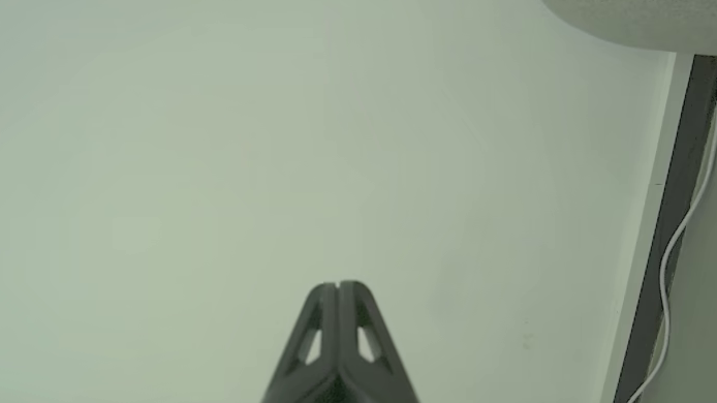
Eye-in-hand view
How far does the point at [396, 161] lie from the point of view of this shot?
The camera is 0.655 m from the point at [396, 161].

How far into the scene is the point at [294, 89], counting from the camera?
The point at [294, 89] sits about 0.602 m away.

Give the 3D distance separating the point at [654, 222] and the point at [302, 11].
Approximately 0.544 m.

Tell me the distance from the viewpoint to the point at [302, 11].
About 0.568 m.

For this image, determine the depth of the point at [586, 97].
Maybe 0.653 m.

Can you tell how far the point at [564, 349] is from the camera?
Roughly 0.801 m from the viewpoint.

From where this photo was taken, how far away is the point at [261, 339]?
0.730 m from the camera.

